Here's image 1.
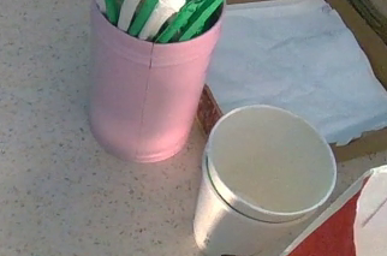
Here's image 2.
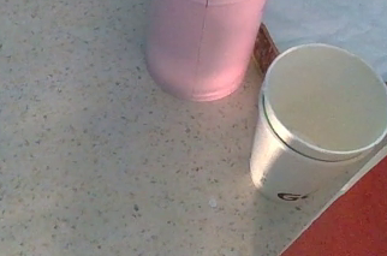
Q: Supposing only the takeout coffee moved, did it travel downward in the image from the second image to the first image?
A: Yes
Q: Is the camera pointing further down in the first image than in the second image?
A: No
